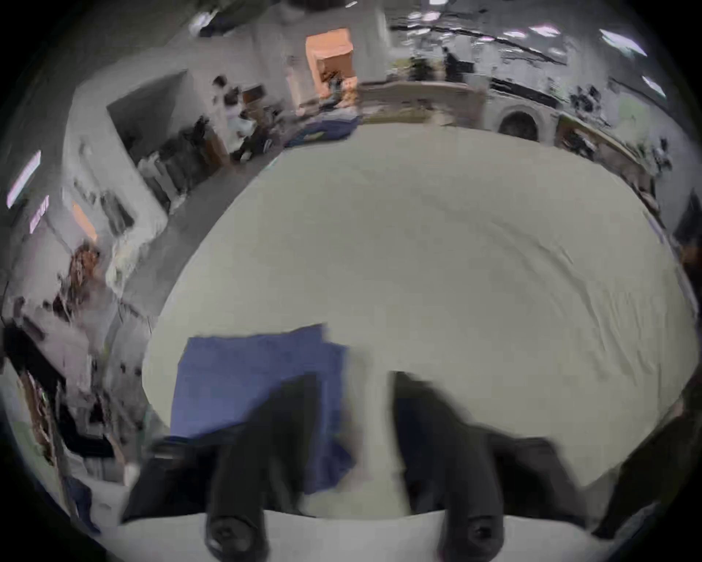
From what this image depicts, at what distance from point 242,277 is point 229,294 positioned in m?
0.036

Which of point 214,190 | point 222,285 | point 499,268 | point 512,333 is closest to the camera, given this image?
point 512,333

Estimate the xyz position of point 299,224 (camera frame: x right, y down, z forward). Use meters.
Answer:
(-0.094, -0.103, 0.360)

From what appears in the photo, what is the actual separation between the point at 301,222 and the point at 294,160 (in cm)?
35.4

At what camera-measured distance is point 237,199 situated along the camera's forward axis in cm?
48.9

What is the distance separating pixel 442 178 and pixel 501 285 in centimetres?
27.8

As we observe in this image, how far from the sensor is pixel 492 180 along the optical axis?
0.366 m

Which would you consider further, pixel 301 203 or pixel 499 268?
pixel 301 203

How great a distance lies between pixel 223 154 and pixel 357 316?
4756mm

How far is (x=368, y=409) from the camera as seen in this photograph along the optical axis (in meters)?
0.179

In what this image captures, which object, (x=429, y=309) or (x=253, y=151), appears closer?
(x=429, y=309)

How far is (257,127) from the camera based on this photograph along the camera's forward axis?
2.491 meters

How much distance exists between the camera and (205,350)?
0.751ft

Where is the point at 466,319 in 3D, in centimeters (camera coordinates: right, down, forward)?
(13.1, 4.3, 21.2)

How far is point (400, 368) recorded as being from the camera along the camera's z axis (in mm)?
198

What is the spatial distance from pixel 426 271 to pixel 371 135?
0.621 metres

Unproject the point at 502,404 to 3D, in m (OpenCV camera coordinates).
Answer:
(0.153, 0.125, 0.150)

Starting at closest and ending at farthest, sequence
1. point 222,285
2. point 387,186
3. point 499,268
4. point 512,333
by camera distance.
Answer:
point 512,333
point 499,268
point 222,285
point 387,186

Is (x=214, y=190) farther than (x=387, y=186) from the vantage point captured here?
Yes

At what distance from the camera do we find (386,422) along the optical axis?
0.554 ft

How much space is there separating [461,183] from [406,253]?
24.1 centimetres

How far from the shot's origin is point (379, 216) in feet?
1.098

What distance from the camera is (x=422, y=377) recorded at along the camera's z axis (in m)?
0.188
